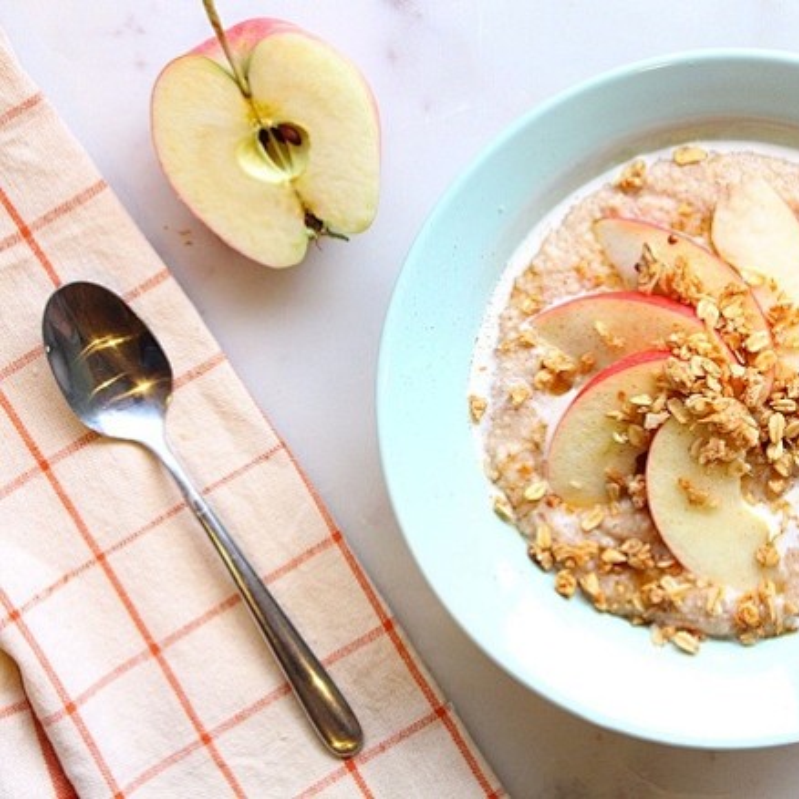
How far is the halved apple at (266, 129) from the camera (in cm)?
61.0
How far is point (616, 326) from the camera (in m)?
0.601
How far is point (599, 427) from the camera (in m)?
0.605
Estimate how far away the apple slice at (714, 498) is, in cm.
60.3
